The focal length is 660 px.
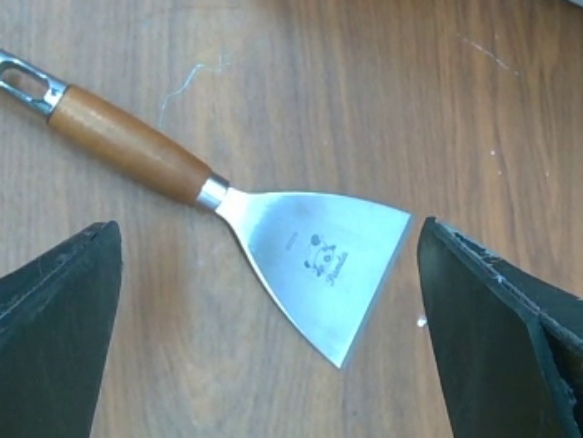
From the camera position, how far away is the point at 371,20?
36.0 cm

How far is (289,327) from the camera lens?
0.337 meters

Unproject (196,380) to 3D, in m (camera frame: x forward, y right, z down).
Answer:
(0.323, -0.046, 0.078)

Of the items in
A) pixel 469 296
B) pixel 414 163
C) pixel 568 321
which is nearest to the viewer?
pixel 568 321

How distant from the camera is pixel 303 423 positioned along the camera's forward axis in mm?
336

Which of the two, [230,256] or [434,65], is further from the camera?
[434,65]

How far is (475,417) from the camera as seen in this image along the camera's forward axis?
0.368 ft

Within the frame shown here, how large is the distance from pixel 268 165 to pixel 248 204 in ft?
0.083

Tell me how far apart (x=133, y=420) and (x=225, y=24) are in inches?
7.97

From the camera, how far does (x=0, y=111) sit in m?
0.304

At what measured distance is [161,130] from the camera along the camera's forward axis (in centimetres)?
32.5

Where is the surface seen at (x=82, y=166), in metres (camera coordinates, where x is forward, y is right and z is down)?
(0.313, -0.102, -0.025)

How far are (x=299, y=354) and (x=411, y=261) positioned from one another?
0.256ft

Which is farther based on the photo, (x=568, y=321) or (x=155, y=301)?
(x=155, y=301)

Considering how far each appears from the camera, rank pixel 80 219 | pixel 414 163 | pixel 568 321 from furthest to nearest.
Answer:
1. pixel 414 163
2. pixel 80 219
3. pixel 568 321

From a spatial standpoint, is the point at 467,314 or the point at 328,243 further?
the point at 328,243

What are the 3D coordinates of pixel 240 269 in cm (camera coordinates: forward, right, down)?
(33.1, -2.6, 2.5)

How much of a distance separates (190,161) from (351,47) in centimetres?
11.6

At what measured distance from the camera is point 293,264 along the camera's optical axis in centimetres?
33.6

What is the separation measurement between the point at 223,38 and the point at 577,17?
0.736 ft

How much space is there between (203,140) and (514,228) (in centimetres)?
18.3

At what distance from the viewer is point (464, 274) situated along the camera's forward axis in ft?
0.380

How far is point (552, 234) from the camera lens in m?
0.383
